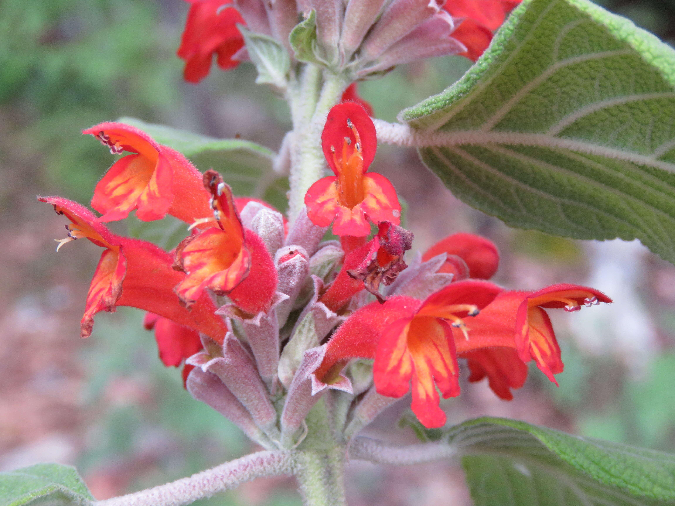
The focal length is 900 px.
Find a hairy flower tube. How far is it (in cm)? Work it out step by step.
Location: (133, 275)
Edges: (38, 198), (221, 340)
Apparent size = √((221 − 38)² + (340 − 198)²) = 232 px
True size ≈ 2.9 cm
Depth = focal length × true size / apparent size = 900 × 2.9 / 232 = 11.2 cm
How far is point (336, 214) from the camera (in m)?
0.103
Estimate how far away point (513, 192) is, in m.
0.129
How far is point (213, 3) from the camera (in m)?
0.136
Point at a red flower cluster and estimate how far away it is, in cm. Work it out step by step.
Location: (274, 287)
Edges: (39, 198), (553, 340)
Apparent size = √((553 − 39)² + (340 − 198)²) = 533 px
True size ≈ 6.4 cm
Depth = focal length × true size / apparent size = 900 × 6.4 / 533 = 10.8 cm
